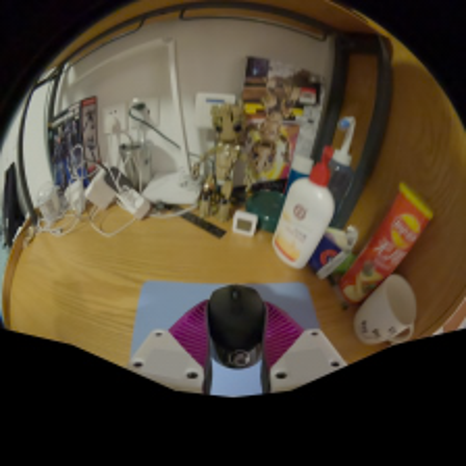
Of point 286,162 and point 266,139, point 286,162 is lower.
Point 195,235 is 0.000 meters above the work surface.
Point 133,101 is 0.249 meters above the work surface.
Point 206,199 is 0.038 meters above the work surface.
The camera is 0.244 meters above the work surface.
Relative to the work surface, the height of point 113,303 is 0.000 meters.
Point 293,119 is 0.215 meters above the work surface.
